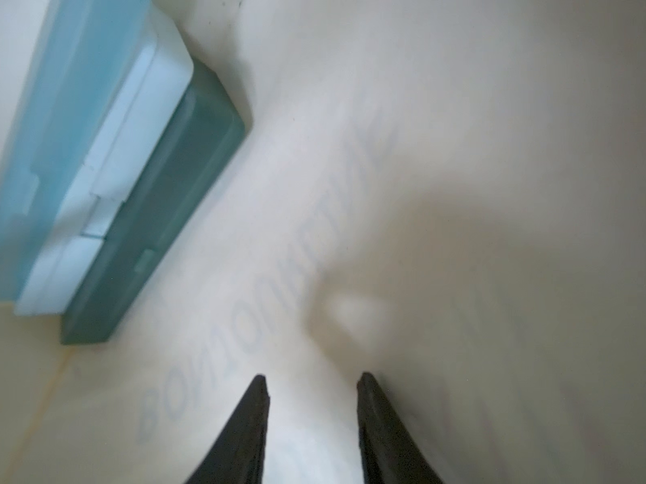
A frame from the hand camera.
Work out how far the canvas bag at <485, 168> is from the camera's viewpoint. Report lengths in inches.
3.4 inches.
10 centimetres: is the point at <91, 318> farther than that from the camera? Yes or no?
Yes.
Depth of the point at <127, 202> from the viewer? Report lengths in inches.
6.1 inches.
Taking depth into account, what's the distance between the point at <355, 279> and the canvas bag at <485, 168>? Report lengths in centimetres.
5.7 centimetres.
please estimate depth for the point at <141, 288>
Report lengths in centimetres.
19.3 centimetres.
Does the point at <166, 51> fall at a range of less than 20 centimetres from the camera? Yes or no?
Yes.
